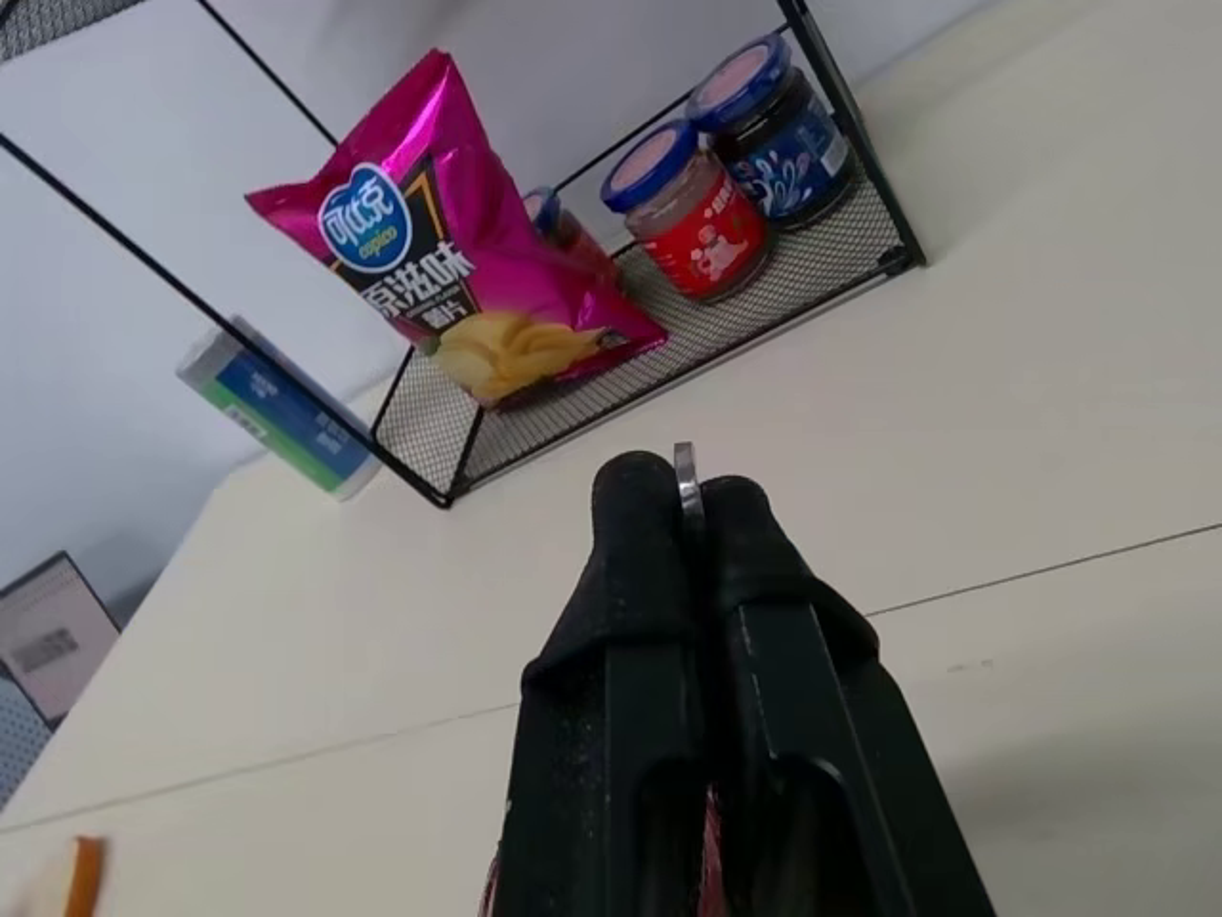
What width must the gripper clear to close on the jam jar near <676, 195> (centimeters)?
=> 5.4
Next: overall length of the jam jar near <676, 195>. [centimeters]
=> 9.3
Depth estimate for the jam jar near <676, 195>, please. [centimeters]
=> 36.8
